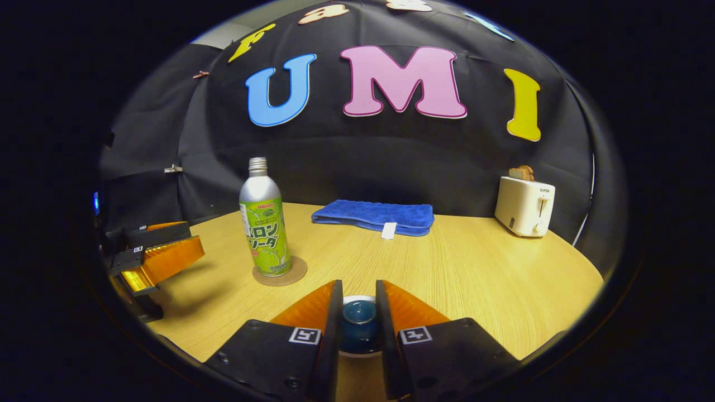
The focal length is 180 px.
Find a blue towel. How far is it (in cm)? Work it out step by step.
Location: (361, 214)
Opposite edges: (313, 214), (433, 221)
Size in pixels = sqrt((433 - 313)^2 + (221 - 214)^2) = 120 px
Real size: about 37.3 cm
Depth = focal length * real size / size in pixels = 180 * 37.3 / 120 = 55.9 cm
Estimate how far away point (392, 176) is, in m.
0.579
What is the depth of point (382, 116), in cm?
48.4
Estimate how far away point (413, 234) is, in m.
0.439
